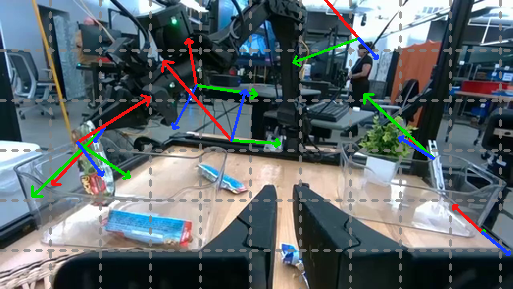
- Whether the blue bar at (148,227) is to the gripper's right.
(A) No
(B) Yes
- A
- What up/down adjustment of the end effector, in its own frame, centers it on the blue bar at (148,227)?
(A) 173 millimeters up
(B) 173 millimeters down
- B
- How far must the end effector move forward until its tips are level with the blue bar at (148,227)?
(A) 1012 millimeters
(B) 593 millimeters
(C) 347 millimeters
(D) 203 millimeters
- D
